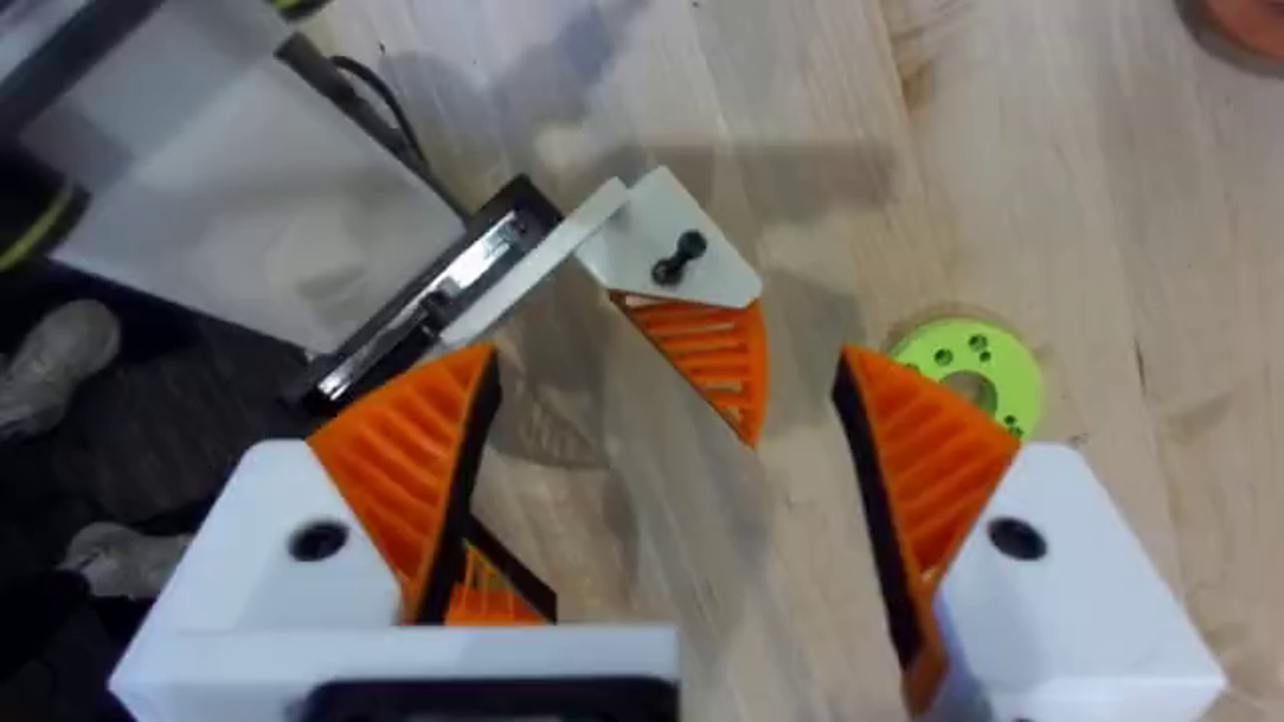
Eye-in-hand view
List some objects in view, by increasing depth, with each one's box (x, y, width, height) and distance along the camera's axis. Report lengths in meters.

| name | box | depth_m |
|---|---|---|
| lime green disc | [891, 319, 152, 120] | 0.397 |
| gray shoe | [0, 301, 120, 140] | 1.363 |
| gray shoe | [60, 521, 131, 79] | 1.427 |

